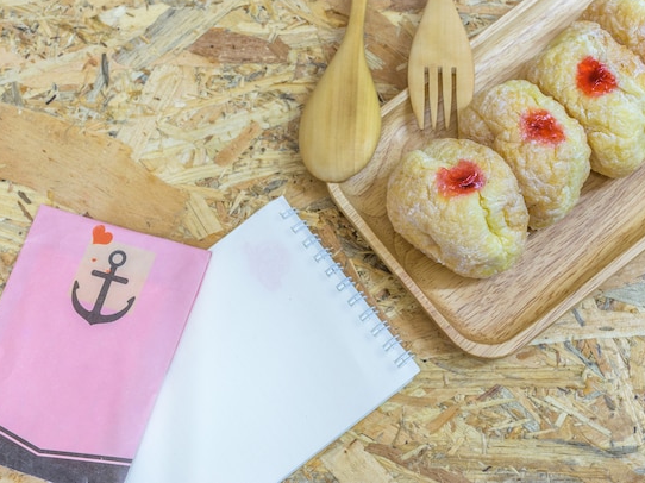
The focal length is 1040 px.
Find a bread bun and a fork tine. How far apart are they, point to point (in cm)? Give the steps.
Bread bun: pixel (605, 95), depth ≈ 48.6 cm
Fork tine: pixel (433, 94), depth ≈ 51.9 cm
Gap in the image plane ≈ 7.7 cm
Depth gap = 51.9 − 48.6 = 3.3 cm
Distance = √(gap in the image plane² + depth gap²) = √(7.7² + 3.3²) = 8.4 cm
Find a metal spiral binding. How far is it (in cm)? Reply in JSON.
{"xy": [348, 286], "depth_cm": 51.5}
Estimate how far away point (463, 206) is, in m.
0.48
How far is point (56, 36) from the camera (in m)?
0.53
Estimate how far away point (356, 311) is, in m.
0.51
